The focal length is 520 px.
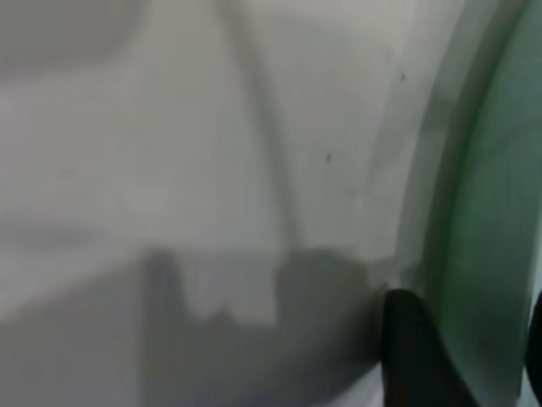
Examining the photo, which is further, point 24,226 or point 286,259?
point 286,259

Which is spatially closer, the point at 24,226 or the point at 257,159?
the point at 24,226

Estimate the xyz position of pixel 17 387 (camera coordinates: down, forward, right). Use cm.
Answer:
(2.2, 6.4, -3.2)

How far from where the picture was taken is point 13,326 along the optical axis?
0.206ft

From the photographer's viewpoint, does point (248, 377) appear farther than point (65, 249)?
Yes

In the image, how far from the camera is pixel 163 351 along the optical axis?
80mm

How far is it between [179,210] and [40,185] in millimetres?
21

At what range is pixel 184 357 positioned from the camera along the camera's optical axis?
80 mm

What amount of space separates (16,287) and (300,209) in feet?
0.159

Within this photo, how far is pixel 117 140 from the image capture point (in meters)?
0.068

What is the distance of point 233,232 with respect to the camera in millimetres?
85

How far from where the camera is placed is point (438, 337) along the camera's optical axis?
4.11 inches

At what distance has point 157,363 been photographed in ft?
0.263

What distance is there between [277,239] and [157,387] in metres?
0.031

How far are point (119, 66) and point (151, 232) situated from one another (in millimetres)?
23

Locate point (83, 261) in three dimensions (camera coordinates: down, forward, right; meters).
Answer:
(0.007, 0.068, -0.025)

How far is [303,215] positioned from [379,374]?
0.161 ft

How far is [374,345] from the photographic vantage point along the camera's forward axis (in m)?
0.122

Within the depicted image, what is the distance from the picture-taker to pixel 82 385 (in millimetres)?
71

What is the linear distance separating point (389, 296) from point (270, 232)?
46 mm

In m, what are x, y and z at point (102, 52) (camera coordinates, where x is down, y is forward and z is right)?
(-0.019, 0.064, -0.021)
